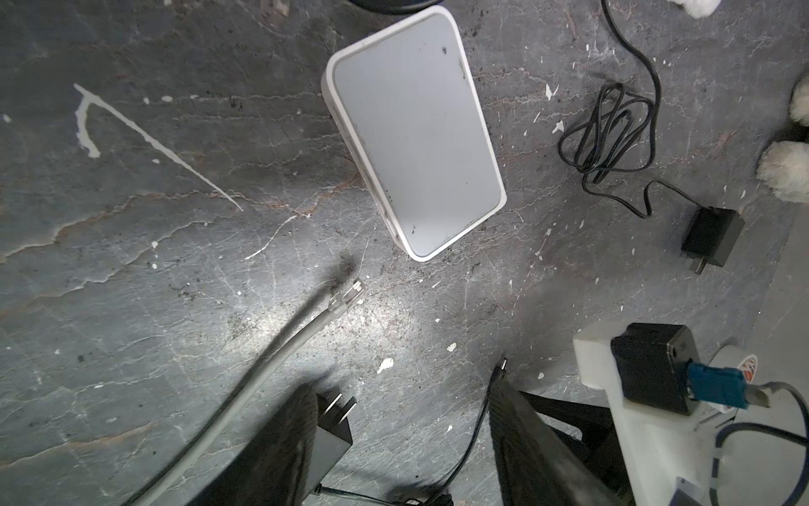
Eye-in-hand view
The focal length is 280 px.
(1) In the photo, does the black adapter lie right or left of the switch?
1: left
2: right
Solution: 2
(2) The gripper should line up with the switch. Does that mean moving down or up in the image?
1: down
2: up
Solution: 2
(3) Vertically in the image, from the switch to the black adapter: up or down?
1: down
2: up
Solution: 1
(4) Okay, so there's the black adapter. Is the switch farther from the camera than that, or closer?
1: closer
2: farther
Solution: 1
